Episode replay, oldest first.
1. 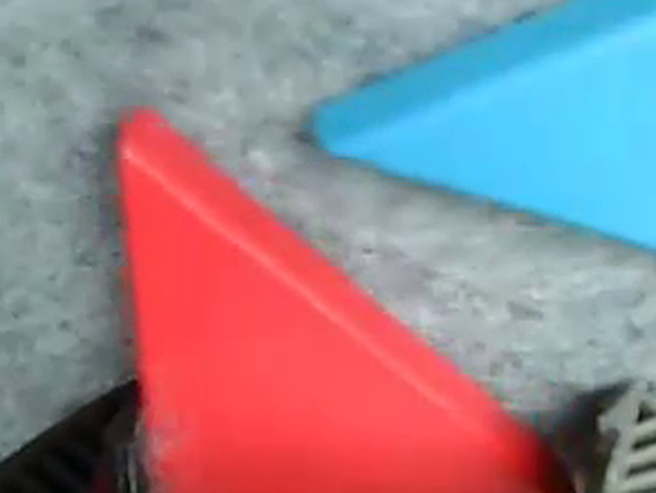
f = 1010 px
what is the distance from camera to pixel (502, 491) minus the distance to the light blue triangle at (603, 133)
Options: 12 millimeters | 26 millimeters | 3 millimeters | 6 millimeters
26 millimeters
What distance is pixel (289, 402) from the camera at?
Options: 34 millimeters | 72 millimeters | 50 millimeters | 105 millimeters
105 millimeters
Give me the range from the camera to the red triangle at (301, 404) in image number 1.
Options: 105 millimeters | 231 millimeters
105 millimeters
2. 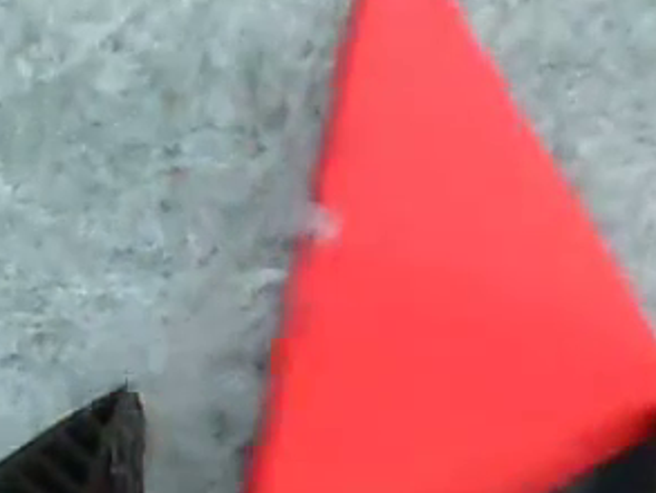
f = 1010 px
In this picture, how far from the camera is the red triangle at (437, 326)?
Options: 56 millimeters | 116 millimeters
116 millimeters
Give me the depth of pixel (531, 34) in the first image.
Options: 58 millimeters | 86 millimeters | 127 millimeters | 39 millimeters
86 millimeters
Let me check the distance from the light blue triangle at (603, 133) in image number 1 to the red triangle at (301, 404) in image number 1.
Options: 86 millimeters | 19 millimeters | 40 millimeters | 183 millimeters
40 millimeters
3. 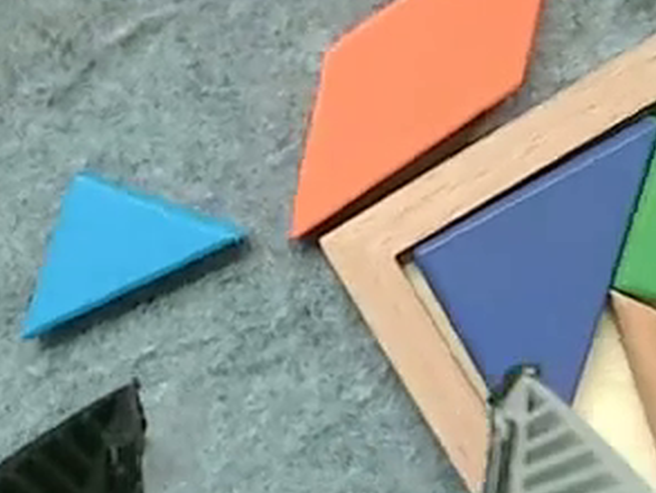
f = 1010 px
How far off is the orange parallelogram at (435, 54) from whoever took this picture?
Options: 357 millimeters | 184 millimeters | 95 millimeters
184 millimeters
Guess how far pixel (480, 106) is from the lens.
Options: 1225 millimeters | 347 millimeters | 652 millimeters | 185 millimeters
185 millimeters
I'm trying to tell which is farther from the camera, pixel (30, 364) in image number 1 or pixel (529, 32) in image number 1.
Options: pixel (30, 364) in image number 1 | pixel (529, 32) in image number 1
pixel (30, 364) in image number 1
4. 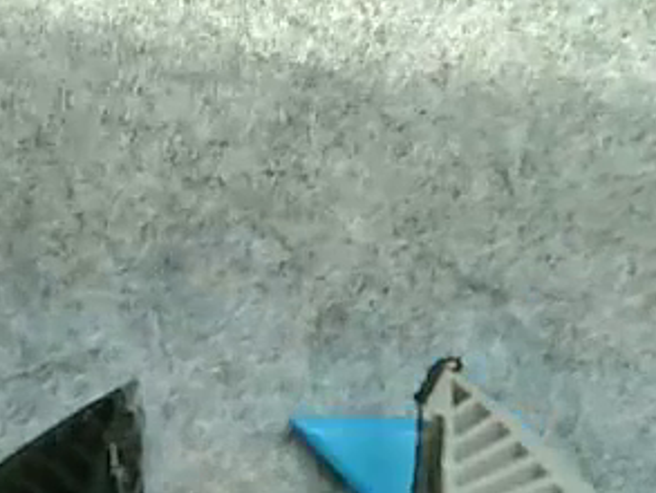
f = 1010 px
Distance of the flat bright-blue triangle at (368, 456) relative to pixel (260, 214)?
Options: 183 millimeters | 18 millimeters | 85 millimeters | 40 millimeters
40 millimeters
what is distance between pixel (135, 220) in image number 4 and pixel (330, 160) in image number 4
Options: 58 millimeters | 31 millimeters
31 millimeters
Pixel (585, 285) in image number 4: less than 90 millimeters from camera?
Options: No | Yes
No
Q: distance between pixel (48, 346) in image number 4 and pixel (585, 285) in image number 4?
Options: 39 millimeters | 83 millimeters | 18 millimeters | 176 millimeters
83 millimeters
